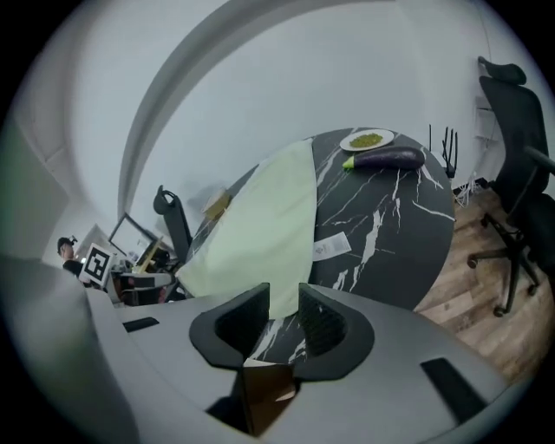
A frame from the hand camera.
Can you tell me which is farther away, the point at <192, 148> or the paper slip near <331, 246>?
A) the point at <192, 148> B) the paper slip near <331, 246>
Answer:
A)
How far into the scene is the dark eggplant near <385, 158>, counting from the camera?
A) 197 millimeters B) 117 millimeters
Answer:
A)
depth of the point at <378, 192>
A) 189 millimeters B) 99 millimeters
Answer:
A)
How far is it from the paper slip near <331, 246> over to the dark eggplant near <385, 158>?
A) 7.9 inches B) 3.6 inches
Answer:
A)
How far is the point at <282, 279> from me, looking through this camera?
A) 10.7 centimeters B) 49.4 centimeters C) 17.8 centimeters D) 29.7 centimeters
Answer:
C)
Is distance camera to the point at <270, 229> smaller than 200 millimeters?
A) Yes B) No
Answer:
B)
